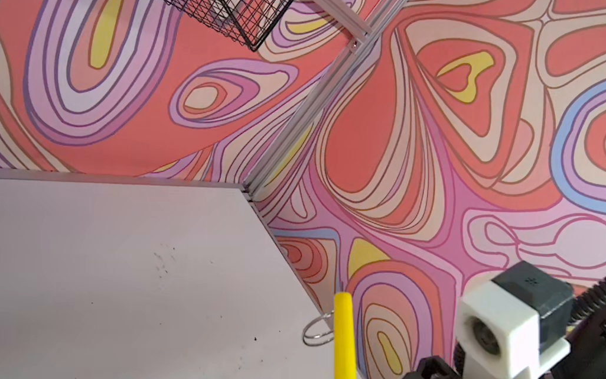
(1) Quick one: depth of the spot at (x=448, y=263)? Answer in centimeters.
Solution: approx. 76.6 cm
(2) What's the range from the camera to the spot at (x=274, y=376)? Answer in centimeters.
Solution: approx. 65.9 cm
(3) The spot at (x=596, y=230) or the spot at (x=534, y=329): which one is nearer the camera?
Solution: the spot at (x=534, y=329)
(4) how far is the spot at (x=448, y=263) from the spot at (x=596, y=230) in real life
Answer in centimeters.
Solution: approx. 26.0 cm
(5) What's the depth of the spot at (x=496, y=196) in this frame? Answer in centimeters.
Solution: approx. 72.0 cm
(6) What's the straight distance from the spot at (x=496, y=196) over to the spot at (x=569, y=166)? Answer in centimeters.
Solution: approx. 12.9 cm
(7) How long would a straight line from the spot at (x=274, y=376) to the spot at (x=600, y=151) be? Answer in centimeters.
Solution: approx. 65.5 cm
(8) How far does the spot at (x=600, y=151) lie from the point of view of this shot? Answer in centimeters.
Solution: approx. 62.5 cm
